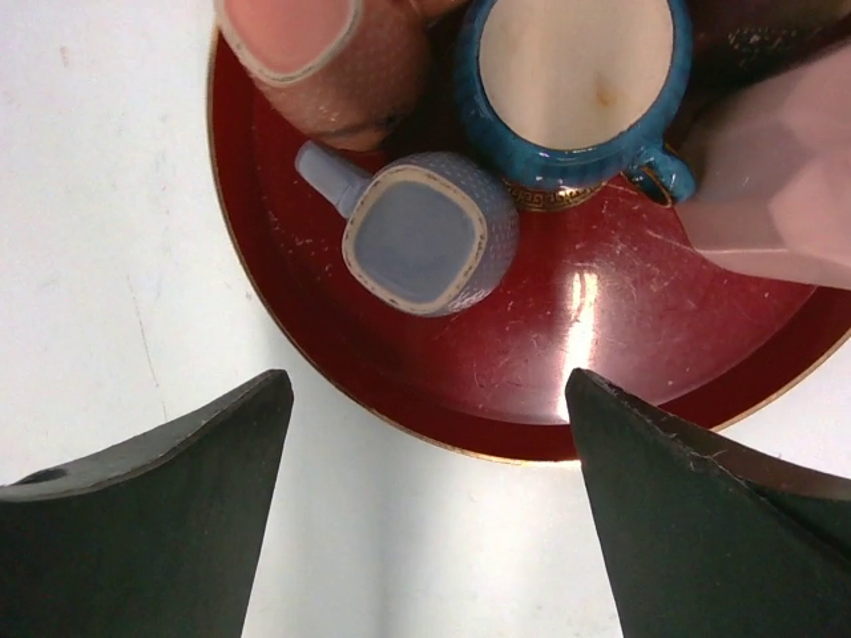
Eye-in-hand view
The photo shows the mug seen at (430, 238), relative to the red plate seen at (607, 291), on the left.
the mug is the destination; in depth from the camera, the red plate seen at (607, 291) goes closer
